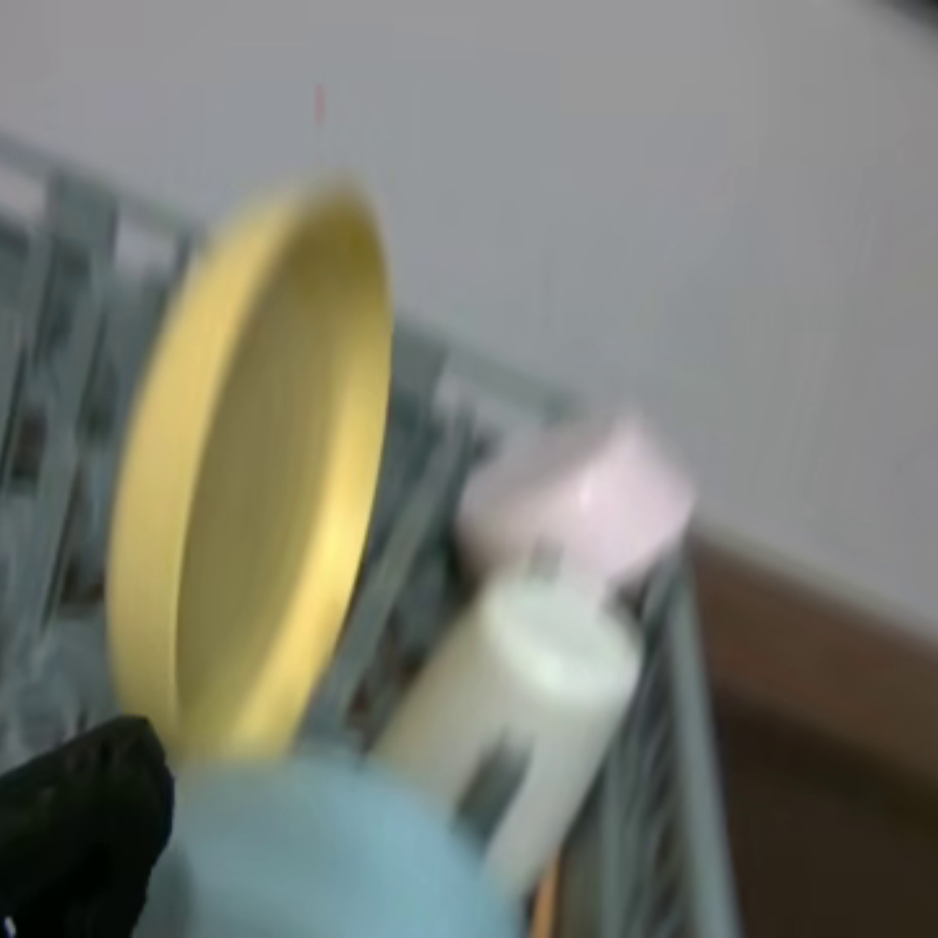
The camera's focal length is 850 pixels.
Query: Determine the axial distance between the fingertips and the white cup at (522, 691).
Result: That'd be 131 mm.
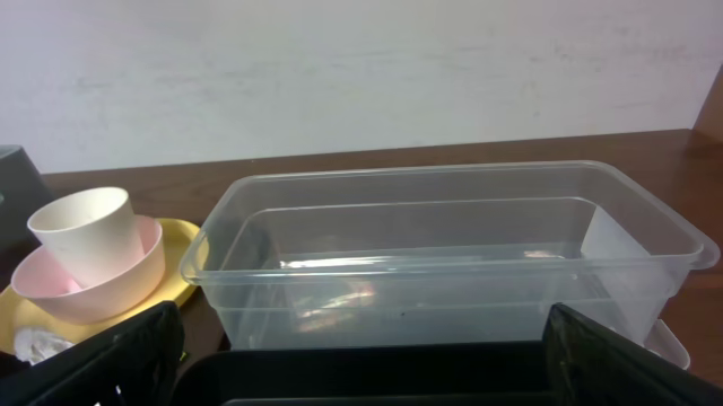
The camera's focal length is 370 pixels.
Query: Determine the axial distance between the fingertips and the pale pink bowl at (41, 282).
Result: That'd be 183 mm.
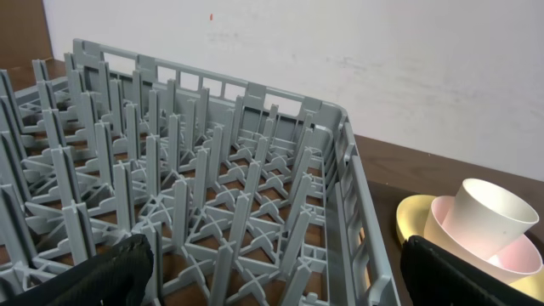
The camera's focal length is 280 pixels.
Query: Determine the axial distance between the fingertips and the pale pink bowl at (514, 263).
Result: That'd be 153 mm.
